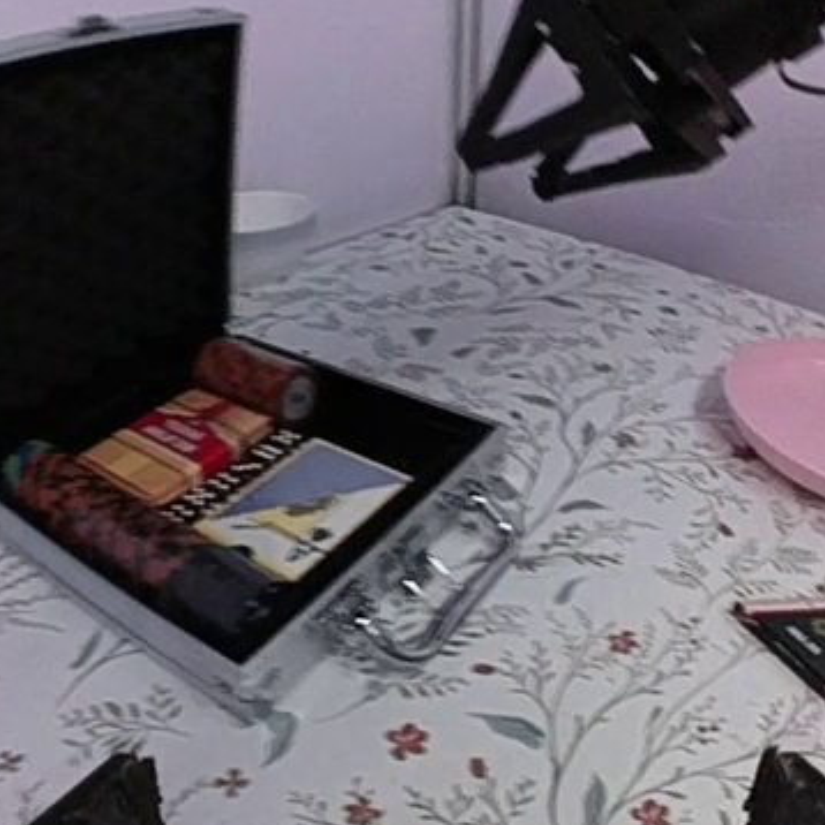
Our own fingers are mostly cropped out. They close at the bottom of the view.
the lid at (58, 164) along-axis offset from the gripper tips: 0.292 m
side shift to align with the triangle at (807, 630): right 0.158 m
the metal handle forward separation from fingertips along the tool axis: 0.181 m
lateral correction for the lid at (58, 164): left 0.193 m
fingers to the triangle at (807, 630) forward along the tool axis: 0.183 m
